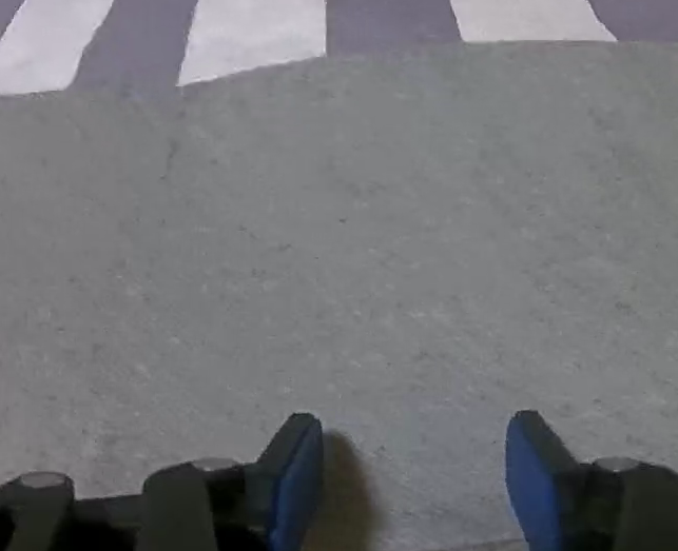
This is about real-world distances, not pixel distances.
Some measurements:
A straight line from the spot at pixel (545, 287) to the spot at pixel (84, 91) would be 19.2 cm long.
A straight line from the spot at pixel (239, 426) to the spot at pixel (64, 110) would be 15.9 cm long.
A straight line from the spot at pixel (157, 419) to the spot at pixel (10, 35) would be 24.3 cm long.
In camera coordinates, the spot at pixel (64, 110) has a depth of 27.9 cm.
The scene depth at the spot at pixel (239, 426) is 18.2 cm.
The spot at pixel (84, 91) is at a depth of 28.8 cm.
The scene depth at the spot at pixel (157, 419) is 18.4 cm.
